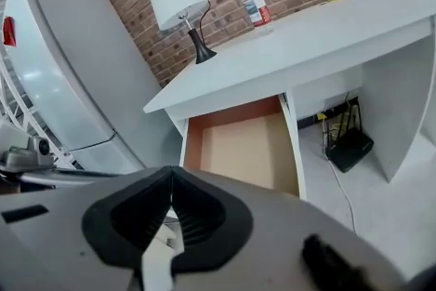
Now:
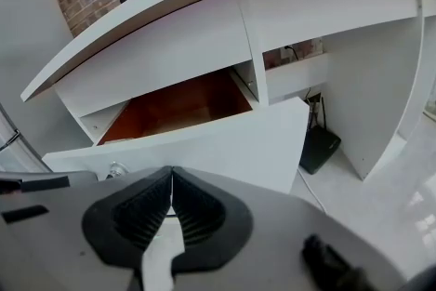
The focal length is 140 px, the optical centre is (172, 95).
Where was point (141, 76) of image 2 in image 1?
[226, 99]
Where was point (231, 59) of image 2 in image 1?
[274, 92]
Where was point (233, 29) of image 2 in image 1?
[276, 77]
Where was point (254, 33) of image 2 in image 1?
[286, 79]
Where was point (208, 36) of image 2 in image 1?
[263, 81]
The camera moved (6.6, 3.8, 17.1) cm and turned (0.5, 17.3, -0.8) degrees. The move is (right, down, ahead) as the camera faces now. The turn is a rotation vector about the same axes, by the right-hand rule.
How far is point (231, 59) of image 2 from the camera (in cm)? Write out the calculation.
Same point in image 1: (274, 92)
Lens distortion: too large to triangulate
Depth ≈ 15.1 cm
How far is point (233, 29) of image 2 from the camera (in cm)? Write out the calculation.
Same point in image 1: (276, 77)
Lens distortion: too large to triangulate
Depth ≈ 13.5 cm
